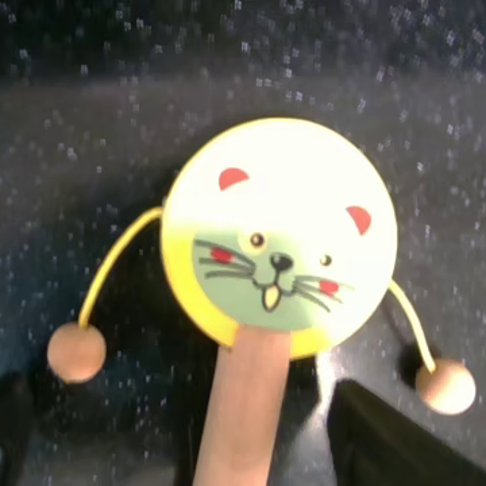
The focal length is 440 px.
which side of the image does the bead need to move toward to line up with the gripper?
right

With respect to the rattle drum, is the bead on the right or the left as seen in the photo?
left

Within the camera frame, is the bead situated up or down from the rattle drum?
down

